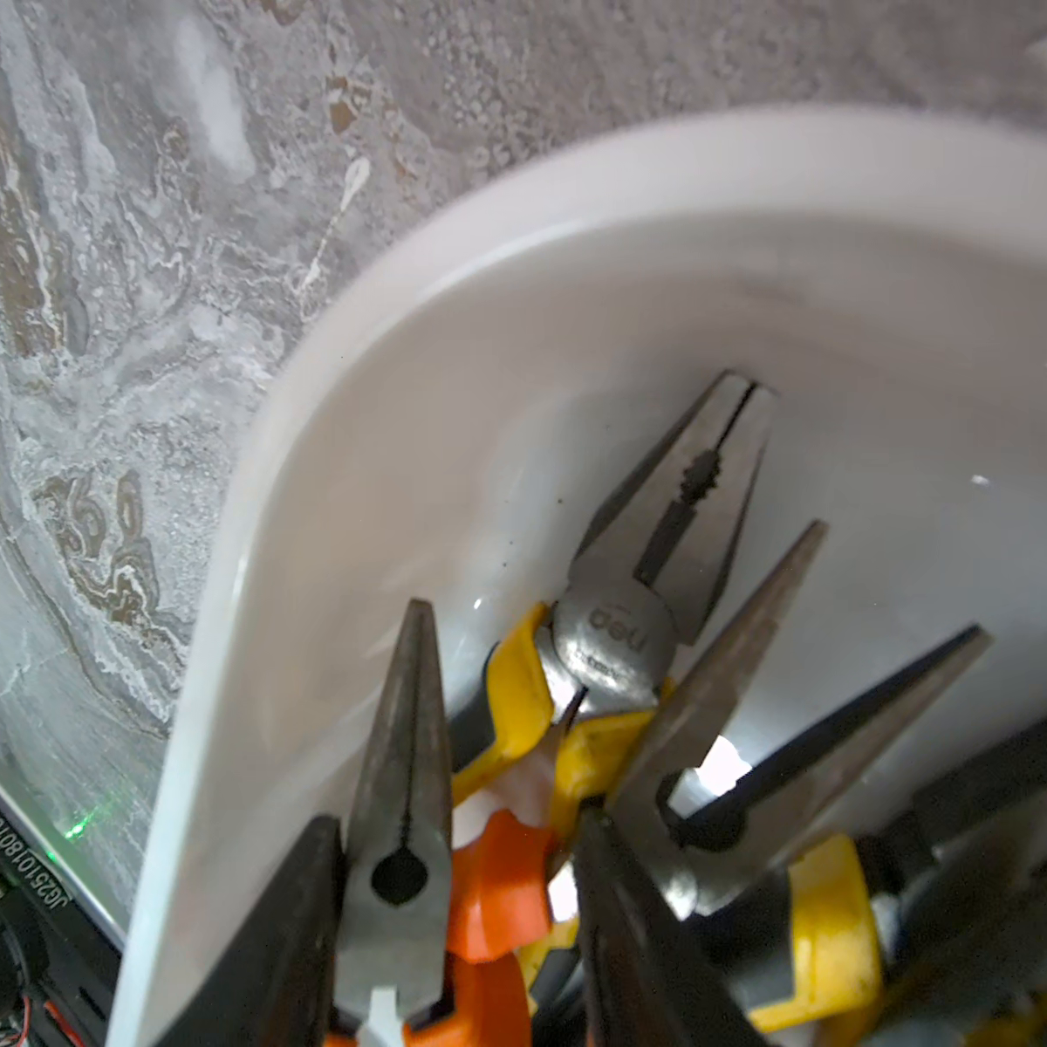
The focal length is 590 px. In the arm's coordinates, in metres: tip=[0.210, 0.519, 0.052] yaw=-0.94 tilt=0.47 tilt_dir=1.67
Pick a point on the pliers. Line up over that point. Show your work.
Pliers: at (577, 670)
Spot straight below the gripper: (470, 851)
Error right in the image ≈ 0.012 m
Error up in the image ≈ 0.025 m
Image right, in the arm's axes = (cos(yaw), sin(yaw)) = (cos(-0.94), sin(-0.94)) = (0.590, -0.808)
Image up, in the arm's axes = (-sin(yaw), cos(yaw)) = (0.808, 0.590)
Move = error right × image right + error up × image up = 0.012 × (0.590, -0.808) + 0.025 × (0.808, 0.590) = (0.027, 0.005) m
Goal = tip + move = (0.210, 0.519) + (0.027, 0.005) = (0.237, 0.524) m
Length of the move = √(0.027² + 0.005²) = 0.027 m
Lined up already (within 0.02 m)? 0.027 ≥ 0.02, so no
